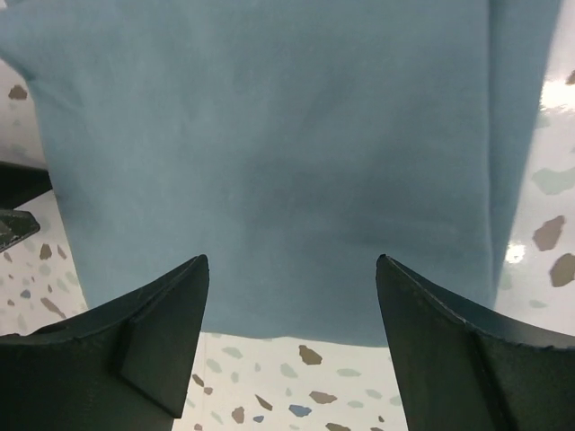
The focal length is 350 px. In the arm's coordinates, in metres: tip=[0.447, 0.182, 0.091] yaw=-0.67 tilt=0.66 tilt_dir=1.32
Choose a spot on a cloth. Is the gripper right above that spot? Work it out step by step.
Cloth: at (292, 141)
Going straight down, the gripper lands at: (329, 217)
Offset right in the picture ≈ -0.023 m
Offset up in the picture ≈ 0.045 m
Picture right, in the arm's axes = (cos(yaw), sin(yaw)) = (cos(-0.67), sin(-0.67)) = (0.784, -0.621)
Picture up, in the arm's axes = (-sin(yaw), cos(yaw)) = (0.621, 0.784)
Move = offset right · picture right + offset up · picture up = -0.023 · (0.784, -0.621) + 0.045 · (0.621, 0.784) = (0.010, 0.050) m
New position = tip + move = (0.447, 0.182) + (0.010, 0.050) = (0.457, 0.232) m
Length of the move = √(0.010² + 0.050²) = 0.051 m
Lined up (within 0.02 m)? 0.051 ≥ 0.02, so no
